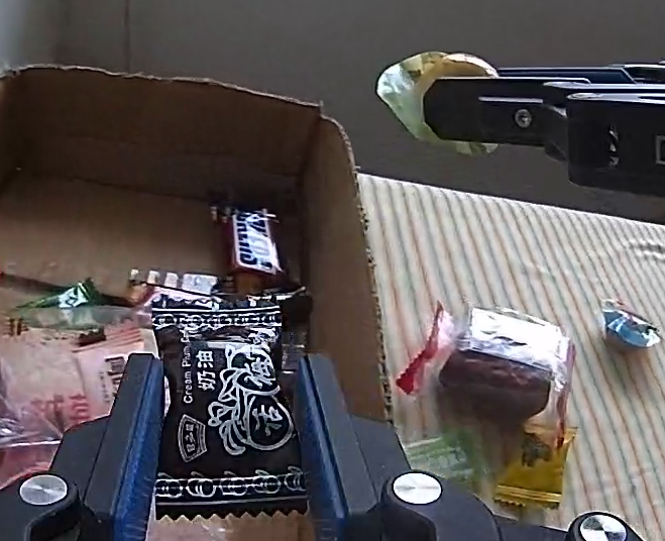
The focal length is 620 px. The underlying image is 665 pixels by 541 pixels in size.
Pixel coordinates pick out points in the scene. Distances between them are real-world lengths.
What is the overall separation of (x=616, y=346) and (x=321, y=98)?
20.23 inches

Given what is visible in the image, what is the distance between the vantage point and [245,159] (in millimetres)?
303

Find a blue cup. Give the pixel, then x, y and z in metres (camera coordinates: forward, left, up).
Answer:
(631, 329), at (0.303, -0.160, -0.034)

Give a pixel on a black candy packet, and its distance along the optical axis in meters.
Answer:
(229, 410), 0.115 meters

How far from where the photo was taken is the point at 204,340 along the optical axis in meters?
0.12

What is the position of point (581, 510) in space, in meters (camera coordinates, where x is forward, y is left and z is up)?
(0.237, -0.109, -0.102)

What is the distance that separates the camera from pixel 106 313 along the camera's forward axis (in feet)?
0.62

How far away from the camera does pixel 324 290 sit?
250mm

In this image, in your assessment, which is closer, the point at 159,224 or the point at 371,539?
the point at 371,539

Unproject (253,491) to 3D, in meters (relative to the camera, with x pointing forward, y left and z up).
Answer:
(0.107, 0.013, -0.040)

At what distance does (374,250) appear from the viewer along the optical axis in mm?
321

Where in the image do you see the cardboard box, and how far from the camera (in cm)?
(344, 192), 25.6 cm

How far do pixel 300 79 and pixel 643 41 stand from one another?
18.64 inches

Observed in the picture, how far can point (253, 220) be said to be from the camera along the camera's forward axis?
0.893ft

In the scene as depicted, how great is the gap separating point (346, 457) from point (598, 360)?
0.26m

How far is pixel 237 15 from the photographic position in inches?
25.66

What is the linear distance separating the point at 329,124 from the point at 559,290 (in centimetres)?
16.4

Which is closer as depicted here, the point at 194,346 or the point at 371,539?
the point at 371,539

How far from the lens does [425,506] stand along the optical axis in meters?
0.08

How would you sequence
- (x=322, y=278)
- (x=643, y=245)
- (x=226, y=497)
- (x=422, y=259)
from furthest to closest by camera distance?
(x=643, y=245) > (x=422, y=259) > (x=322, y=278) > (x=226, y=497)
